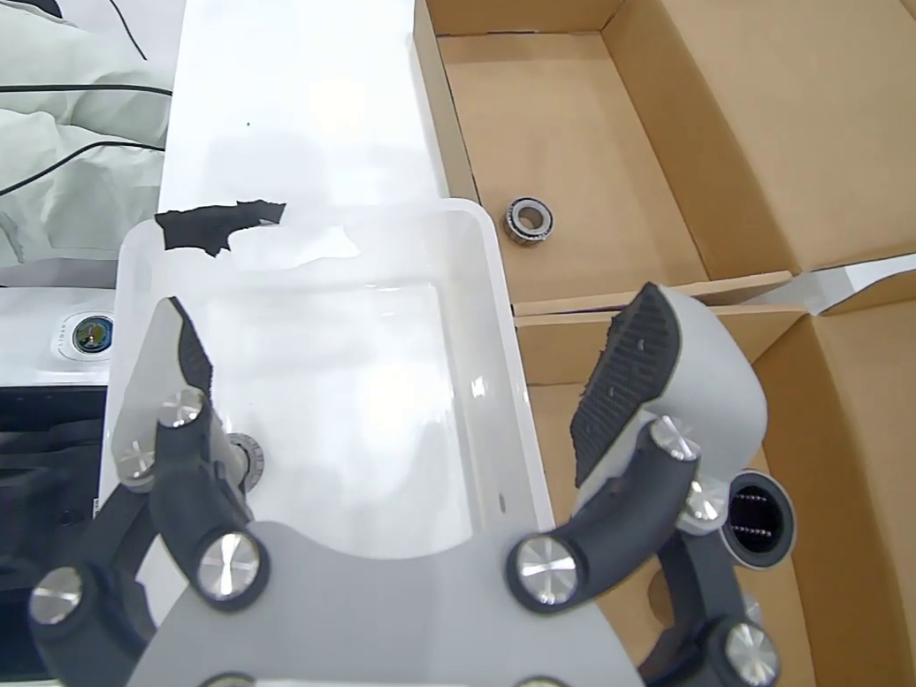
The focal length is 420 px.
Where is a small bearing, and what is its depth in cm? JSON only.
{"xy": [529, 222], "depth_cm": 33.9}
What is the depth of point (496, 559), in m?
0.059
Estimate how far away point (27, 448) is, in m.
0.545
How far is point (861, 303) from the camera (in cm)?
23.1
